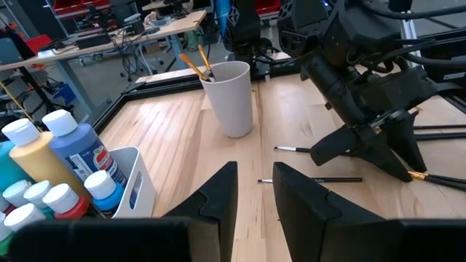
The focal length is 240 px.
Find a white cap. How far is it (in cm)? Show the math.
Location: (60, 123)
Edges: (52, 112), (68, 133)
Size in the image = √((68 - 52)² + (133 - 112)²) = 26 px
Actual size ≈ 3.1 cm
Distance = focal length × actual size / size in the image = 240 × 3.1 / 26 = 28.6 cm
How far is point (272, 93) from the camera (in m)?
0.553
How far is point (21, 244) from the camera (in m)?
0.036
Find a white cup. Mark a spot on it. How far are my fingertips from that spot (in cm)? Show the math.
Where the fingertips would meet: at (256, 174), depth ≈ 11.0 cm
White cup: at (228, 92), depth ≈ 36.6 cm
Forward = object depth - fingertip depth = 36.6 - 11.0 = 25.6 cm
Right of the fingertips ≈ -1.9 cm
Down from the fingertips ≈ -8.3 cm
Straight-line distance = √(forward² + right² + down²) = √(25.6² + (-1.9)² + (-8.3)²) = 27.0 cm
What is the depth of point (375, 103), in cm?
28.1
